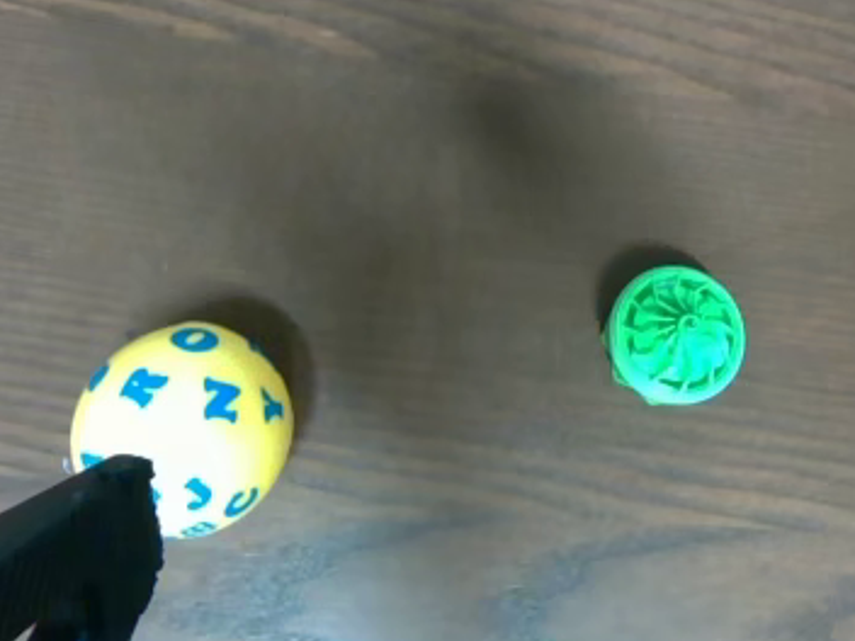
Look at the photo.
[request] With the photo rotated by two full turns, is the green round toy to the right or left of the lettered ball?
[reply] Right
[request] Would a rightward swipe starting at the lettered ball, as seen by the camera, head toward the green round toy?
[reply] Yes
